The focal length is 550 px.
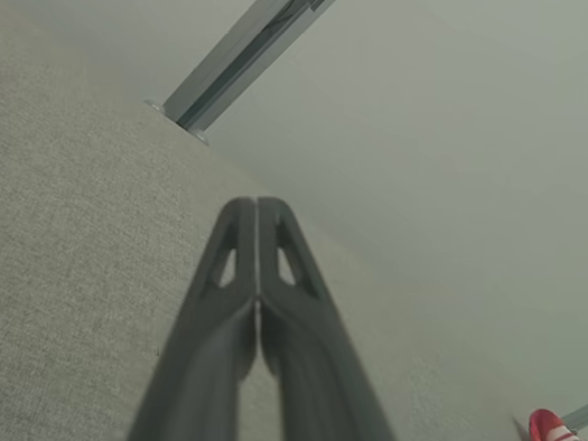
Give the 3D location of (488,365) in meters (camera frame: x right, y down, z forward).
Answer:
(0.211, 0.157, 0.619)

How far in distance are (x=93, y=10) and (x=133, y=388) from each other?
54.6cm

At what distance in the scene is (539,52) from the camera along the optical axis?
715 mm

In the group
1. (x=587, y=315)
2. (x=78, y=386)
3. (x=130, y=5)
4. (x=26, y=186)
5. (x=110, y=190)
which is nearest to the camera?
(x=78, y=386)

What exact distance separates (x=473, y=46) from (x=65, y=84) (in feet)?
1.78

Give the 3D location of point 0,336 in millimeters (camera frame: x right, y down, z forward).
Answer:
(-106, 42, 195)

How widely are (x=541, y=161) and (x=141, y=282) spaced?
712mm

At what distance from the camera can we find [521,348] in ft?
3.48

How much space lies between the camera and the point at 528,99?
29.76 inches

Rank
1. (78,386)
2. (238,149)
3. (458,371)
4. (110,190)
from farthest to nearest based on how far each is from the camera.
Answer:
(238,149) → (458,371) → (110,190) → (78,386)

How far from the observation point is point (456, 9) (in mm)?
675

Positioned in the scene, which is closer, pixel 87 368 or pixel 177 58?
pixel 87 368

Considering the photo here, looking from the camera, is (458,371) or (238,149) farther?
(238,149)

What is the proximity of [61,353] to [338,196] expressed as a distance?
64.9 centimetres

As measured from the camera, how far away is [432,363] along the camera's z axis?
486 millimetres

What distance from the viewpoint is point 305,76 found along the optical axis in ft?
2.35

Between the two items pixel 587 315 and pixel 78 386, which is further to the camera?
pixel 587 315

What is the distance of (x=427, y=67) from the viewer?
0.72 meters

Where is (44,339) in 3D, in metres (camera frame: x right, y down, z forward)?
(-0.095, 0.046, 0.208)

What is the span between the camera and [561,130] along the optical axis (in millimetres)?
787

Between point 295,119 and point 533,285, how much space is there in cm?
52.1

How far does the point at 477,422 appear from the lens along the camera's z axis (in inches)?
18.69

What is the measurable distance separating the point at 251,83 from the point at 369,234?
1.030 ft
